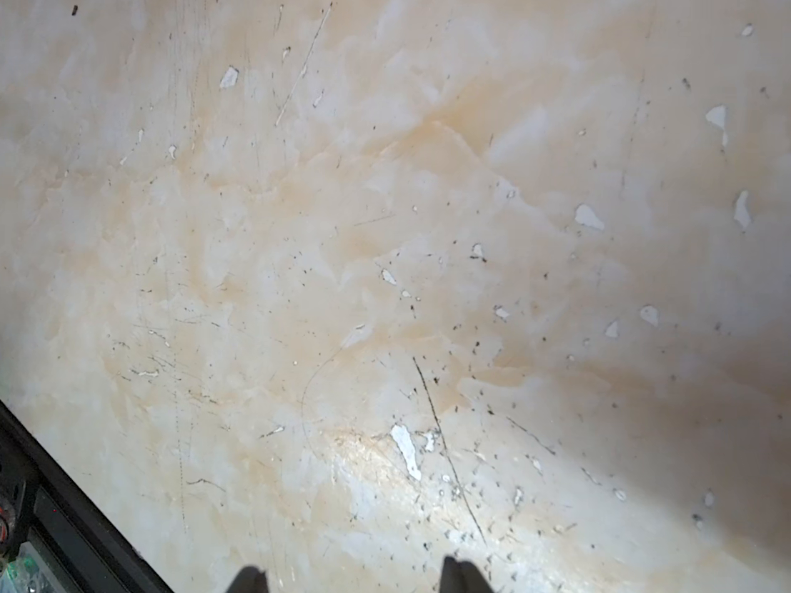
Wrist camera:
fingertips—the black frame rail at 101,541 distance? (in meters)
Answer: 0.276 m
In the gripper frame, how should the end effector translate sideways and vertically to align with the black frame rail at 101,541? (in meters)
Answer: left: 0.162 m, down: 0.166 m
